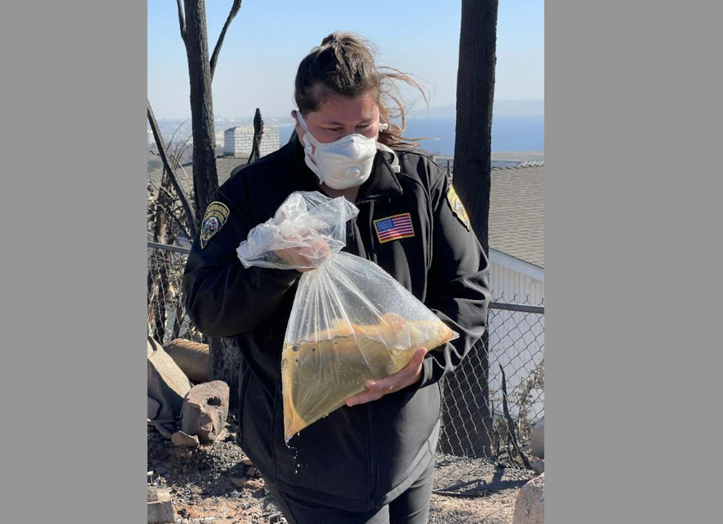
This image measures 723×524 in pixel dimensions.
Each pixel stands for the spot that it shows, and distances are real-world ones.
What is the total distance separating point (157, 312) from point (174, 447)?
2.81 metres

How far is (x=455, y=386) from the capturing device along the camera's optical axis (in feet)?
19.2

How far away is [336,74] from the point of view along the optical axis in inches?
73.4

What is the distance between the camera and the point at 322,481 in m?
1.91

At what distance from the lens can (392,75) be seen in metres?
2.07

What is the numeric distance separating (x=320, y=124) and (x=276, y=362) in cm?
64

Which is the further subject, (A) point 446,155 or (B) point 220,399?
(A) point 446,155

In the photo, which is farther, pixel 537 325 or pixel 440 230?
pixel 537 325

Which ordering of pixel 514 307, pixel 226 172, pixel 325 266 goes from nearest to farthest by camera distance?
pixel 325 266 < pixel 514 307 < pixel 226 172

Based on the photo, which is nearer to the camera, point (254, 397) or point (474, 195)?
point (254, 397)

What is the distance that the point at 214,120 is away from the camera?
5559 millimetres

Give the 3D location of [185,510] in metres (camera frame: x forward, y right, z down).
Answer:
(3.72, -0.89, 1.26)

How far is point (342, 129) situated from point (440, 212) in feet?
1.18

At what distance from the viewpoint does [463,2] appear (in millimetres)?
5527

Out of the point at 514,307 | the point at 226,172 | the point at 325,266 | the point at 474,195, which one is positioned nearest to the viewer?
the point at 325,266

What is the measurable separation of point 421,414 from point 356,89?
903 millimetres

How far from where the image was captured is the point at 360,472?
191 cm

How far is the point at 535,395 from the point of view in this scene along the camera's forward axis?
9.39 meters

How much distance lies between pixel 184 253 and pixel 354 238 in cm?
327

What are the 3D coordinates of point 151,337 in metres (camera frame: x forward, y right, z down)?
(5.19, -1.49, 0.54)

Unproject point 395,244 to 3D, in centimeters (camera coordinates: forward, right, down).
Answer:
(197, 9, -5)

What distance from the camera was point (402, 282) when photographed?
78.5 inches

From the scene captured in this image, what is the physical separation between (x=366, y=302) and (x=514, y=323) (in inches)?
423
